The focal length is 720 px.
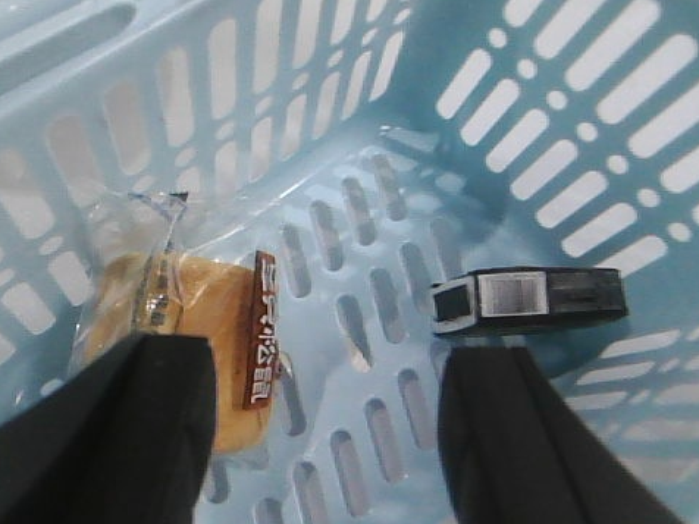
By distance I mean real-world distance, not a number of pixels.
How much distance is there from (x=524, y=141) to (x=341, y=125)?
3.61 inches

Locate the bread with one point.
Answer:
(216, 347)

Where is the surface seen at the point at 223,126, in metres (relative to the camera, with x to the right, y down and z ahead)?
(-0.049, -0.052, 0.277)

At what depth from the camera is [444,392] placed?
110 millimetres

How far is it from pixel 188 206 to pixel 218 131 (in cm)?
4.2

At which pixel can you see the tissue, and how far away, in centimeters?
(530, 303), 31.5 centimeters

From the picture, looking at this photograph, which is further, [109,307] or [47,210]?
[109,307]

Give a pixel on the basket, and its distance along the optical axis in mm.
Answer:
(574, 82), 299 mm

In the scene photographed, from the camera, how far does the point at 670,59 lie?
0.26m

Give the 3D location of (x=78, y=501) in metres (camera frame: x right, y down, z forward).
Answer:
(-0.030, 0.027, 0.082)

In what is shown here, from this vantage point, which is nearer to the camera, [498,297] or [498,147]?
[498,297]

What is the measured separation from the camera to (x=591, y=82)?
294mm

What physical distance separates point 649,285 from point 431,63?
0.475 ft

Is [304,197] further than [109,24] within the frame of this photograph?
Yes

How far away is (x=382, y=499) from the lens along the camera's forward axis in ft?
1.09

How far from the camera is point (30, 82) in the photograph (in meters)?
0.19

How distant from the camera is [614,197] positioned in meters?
0.32

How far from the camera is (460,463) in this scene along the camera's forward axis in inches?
3.94

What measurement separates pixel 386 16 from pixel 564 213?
13.1 cm

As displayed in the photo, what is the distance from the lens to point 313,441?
335 mm
